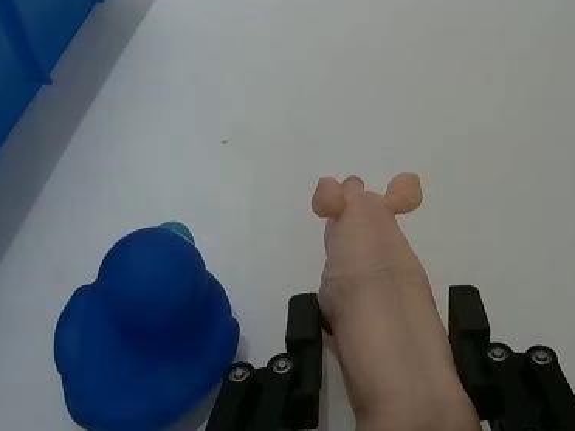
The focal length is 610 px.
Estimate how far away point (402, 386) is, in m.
0.14
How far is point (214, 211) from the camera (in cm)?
21.3
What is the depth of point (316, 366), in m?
0.15
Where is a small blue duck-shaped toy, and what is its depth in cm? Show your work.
Pixel: (146, 337)
Edge pixels: (99, 271), (183, 414)
Size in the image = sqrt((183 - 99)^2 + (414 - 271)^2) = 166 px
Physical size ≈ 4.3 cm
Distance from the camera = focal length * physical size / size in the image = 610 * 4.3 / 166 = 15.8 cm
